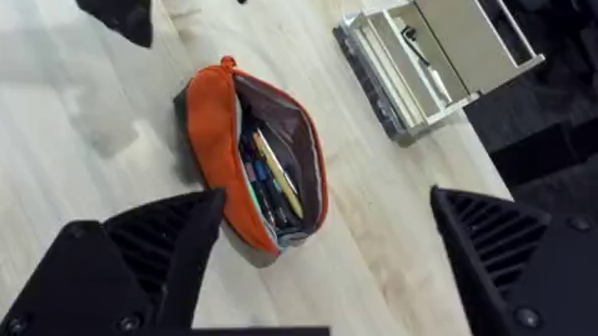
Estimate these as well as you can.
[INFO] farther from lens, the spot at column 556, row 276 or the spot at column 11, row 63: The spot at column 11, row 63.
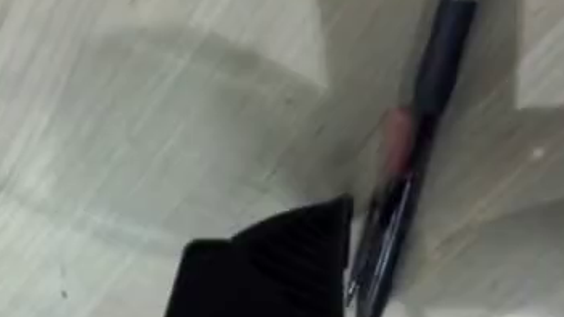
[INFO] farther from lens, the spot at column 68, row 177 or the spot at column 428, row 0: The spot at column 68, row 177.
